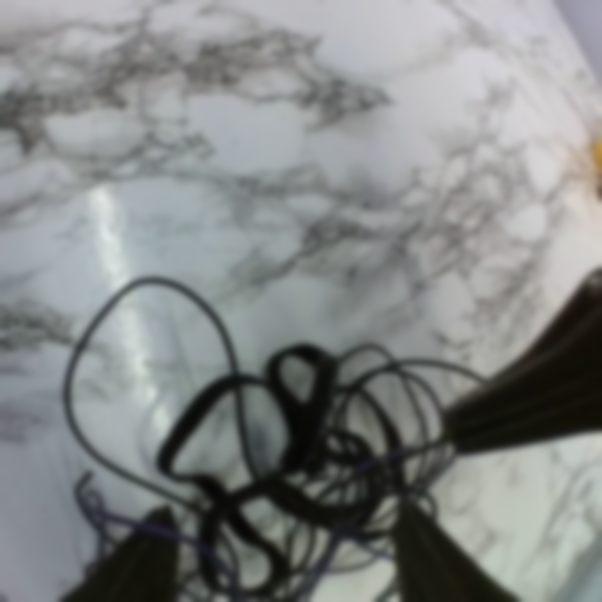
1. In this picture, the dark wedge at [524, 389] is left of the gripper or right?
right
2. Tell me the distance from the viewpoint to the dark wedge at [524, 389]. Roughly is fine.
3 in
